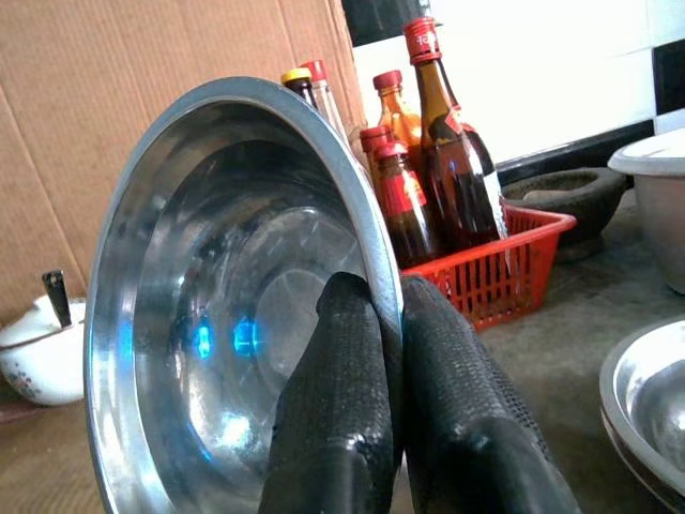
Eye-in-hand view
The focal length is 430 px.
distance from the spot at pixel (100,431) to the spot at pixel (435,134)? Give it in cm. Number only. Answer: 32.9
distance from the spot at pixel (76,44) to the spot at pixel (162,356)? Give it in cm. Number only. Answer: 47.4
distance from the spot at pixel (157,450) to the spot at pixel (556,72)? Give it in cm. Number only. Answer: 66.8
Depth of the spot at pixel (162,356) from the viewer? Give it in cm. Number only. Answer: 17.9
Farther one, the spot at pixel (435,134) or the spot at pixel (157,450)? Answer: spot at pixel (435,134)
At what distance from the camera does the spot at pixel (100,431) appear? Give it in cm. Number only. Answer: 16.2
